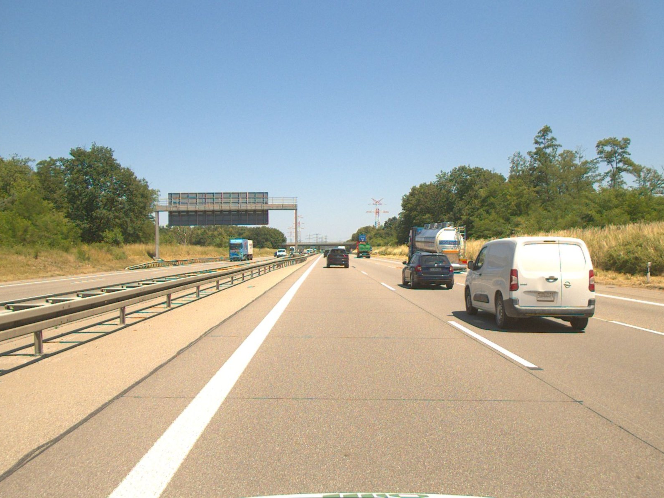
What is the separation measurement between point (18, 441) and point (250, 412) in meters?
1.99

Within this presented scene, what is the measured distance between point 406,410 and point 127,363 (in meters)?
4.31

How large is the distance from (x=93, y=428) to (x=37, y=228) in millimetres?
70683

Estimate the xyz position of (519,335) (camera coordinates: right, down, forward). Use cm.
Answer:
(350, 154, 1249)

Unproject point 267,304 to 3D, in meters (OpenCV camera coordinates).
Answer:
(-1.84, 1.51, 18.97)

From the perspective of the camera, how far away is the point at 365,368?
8.76 m

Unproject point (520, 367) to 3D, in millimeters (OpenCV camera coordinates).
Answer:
(2563, 1527, 9080)

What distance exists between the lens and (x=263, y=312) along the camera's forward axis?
16.6 m

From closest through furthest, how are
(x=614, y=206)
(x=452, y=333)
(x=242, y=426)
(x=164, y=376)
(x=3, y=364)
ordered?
(x=242, y=426), (x=164, y=376), (x=3, y=364), (x=452, y=333), (x=614, y=206)

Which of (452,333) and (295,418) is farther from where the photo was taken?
(452,333)

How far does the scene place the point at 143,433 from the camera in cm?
565

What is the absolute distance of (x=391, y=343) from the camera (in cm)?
1118

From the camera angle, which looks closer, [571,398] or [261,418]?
[261,418]

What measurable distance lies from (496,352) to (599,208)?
5907 centimetres

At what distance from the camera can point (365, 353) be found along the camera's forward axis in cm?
1015

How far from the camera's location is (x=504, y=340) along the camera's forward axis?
11703mm

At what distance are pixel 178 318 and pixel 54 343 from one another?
414 cm

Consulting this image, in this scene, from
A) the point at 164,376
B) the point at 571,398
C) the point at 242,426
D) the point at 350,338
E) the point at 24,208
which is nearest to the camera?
the point at 242,426

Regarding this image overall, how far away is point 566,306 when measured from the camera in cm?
1157

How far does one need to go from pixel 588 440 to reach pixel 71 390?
5.39 metres

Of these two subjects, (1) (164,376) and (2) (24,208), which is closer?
(1) (164,376)

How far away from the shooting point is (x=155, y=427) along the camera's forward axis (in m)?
5.87

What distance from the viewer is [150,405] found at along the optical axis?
22.0ft
